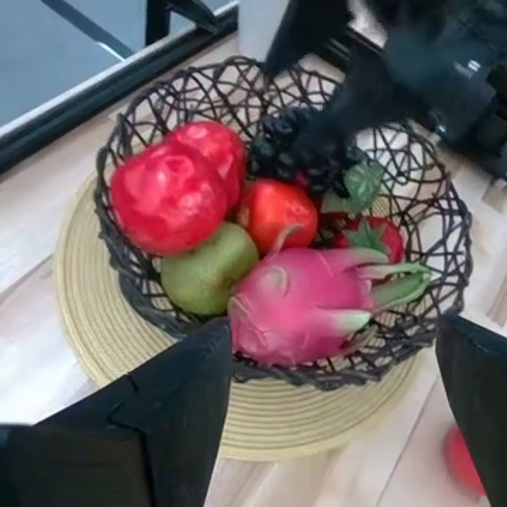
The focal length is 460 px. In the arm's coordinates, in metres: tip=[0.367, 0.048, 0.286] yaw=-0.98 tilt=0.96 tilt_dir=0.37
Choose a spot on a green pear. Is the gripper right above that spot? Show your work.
Green pear: at (202, 272)
Spot straight below the gripper: (194, 484)
Offset right in the picture ≈ -0.019 m
Offset up in the picture ≈ 0.137 m
Picture right, in the arm's axes = (cos(yaw), sin(yaw)) = (cos(-0.98), sin(-0.98)) = (0.557, -0.830)
Picture up, in the arm's axes = (-sin(yaw), cos(yaw)) = (0.830, 0.557)
Move = offset right · picture right + offset up · picture up = -0.019 · (0.557, -0.830) + 0.137 · (0.830, 0.557) = (0.103, 0.092) m
New position = tip + move = (0.367, 0.048) + (0.103, 0.092) = (0.470, 0.140) m
Distance to move = √(0.103² + 0.092²) = 0.138 m
Lined up (within 0.02 m)? 0.138 ≥ 0.02, so no
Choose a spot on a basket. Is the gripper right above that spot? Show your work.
Basket: at (218, 92)
Spot straight below the gripper: (194, 484)
Offset right in the picture ≈ -0.026 m (as if seen from straight overhead; perspective puts the point's pixel right of the landing spot)
Offset up in the picture ≈ 0.320 m
Picture right, in the arm's axes = (cos(yaw), sin(yaw)) = (cos(-0.98), sin(-0.98)) = (0.557, -0.830)
Picture up, in the arm's axes = (-sin(yaw), cos(yaw)) = (0.830, 0.557)
Move = offset right · picture right + offset up · picture up = -0.026 · (0.557, -0.830) + 0.320 · (0.830, 0.557) = (0.251, 0.200) m
New position = tip + move = (0.367, 0.048) + (0.251, 0.200) = (0.618, 0.248) m
Distance to move = √(0.251² + 0.200²) = 0.321 m
Lined up (within 0.02 m)? 0.321 ≥ 0.02, so no
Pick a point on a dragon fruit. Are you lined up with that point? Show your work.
Dragon fruit: at (306, 300)
Spot straight below the gripper: (194, 484)
Offset right in the picture ≈ 0.052 m
Offset up in the picture ≈ 0.105 m
Picture right, in the arm's axes = (cos(yaw), sin(yaw)) = (cos(-0.98), sin(-0.98)) = (0.557, -0.830)
Picture up, in the arm's axes = (-sin(yaw), cos(yaw)) = (0.830, 0.557)
Move = offset right · picture right + offset up · picture up = 0.052 · (0.557, -0.830) + 0.105 · (0.830, 0.557) = (0.116, 0.015) m
New position = tip + move = (0.367, 0.048) + (0.116, 0.015) = (0.483, 0.063) m
Distance to move = √(0.116² + 0.015²) = 0.117 m
Lined up (within 0.02 m)? 0.117 ≥ 0.02, so no
